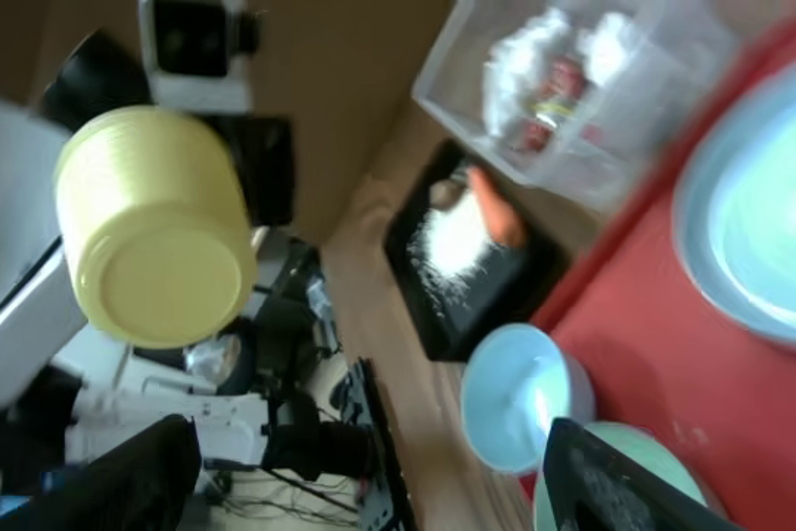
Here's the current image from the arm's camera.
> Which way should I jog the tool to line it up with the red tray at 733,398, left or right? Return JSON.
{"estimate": "right"}
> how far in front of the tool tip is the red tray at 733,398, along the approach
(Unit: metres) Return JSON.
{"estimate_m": 0.162}
